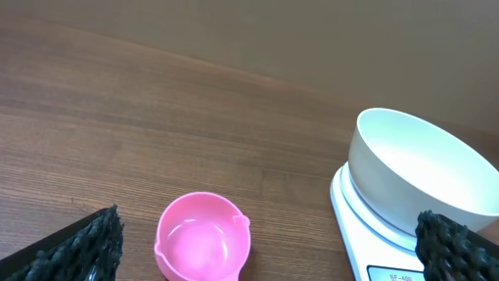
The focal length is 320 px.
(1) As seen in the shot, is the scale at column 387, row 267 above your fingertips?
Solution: No.
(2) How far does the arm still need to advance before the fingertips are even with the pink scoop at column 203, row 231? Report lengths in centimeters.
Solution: About 12.8 centimeters, forward only.
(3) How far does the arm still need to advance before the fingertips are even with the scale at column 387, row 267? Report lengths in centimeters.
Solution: About 12.6 centimeters, forward only.
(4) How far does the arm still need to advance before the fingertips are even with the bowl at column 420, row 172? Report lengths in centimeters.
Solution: About 25.5 centimeters, forward only.
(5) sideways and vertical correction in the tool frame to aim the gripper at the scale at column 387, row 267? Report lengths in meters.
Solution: The gripper should go 0.102 meters right and 0.179 meters down.
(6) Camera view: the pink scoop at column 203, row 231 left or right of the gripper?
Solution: Left, no doubt.
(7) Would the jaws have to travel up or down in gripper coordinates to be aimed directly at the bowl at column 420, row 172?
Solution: In the end effector's frame, the vertical direction toward the bowl at column 420, row 172 is down.
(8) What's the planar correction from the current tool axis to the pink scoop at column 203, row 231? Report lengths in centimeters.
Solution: It's 6.2 centimeters left and 13.6 centimeters down.
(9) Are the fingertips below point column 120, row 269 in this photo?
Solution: No.
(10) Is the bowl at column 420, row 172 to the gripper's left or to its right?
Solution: For the bowl at column 420, row 172, it's right.
